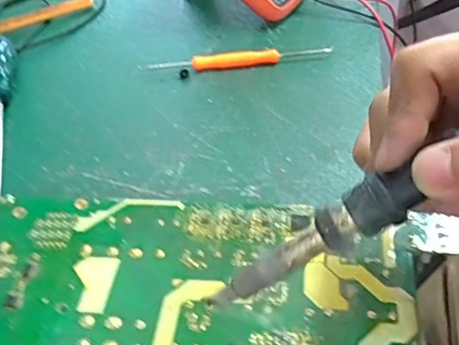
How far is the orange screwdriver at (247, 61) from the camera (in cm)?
49.4
